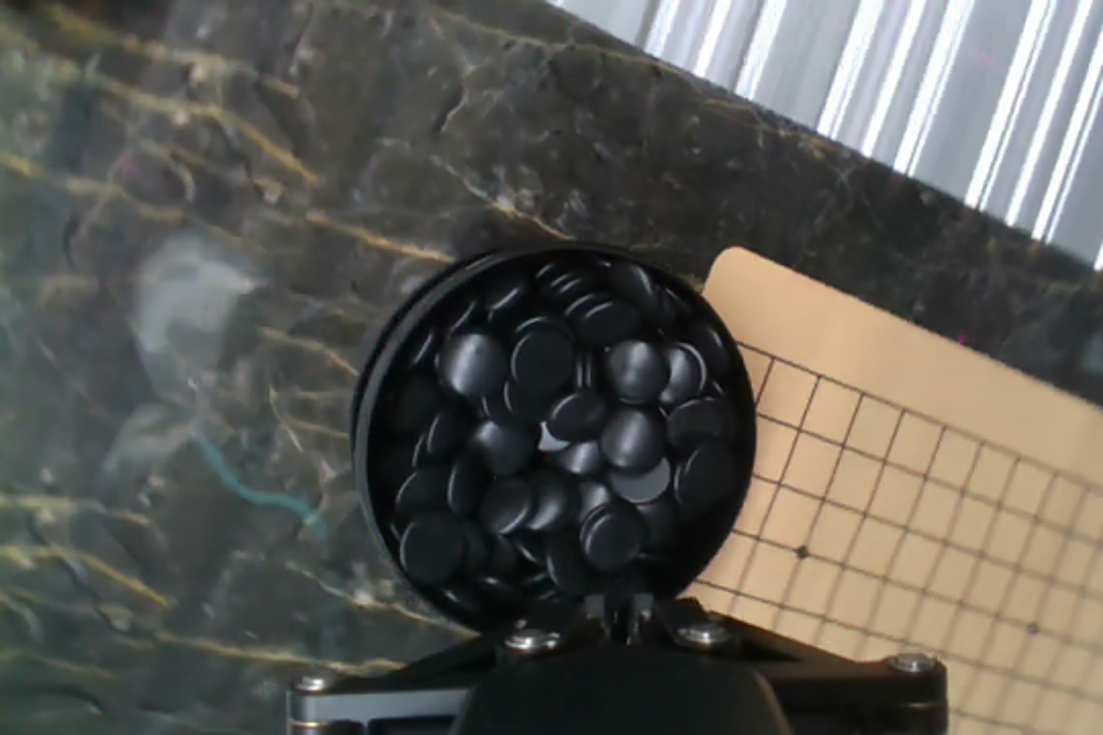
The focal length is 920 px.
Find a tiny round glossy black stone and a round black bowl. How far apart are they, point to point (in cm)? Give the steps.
Tiny round glossy black stone: at (472, 358), depth ≈ 28.2 cm
Round black bowl: at (380, 378), depth ≈ 26.7 cm
Difference across the image ≈ 2.4 cm
Depth difference = 28.2 − 26.7 = 1.5 cm
Total distance = √(difference across the image² + depth difference²) = √(2.4² + 1.5²) = 2.8 cm
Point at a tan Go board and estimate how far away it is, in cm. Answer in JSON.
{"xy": [981, 527], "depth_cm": 44.7}
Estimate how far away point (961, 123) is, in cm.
40.7
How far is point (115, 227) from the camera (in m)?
0.275
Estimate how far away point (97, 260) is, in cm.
27.4
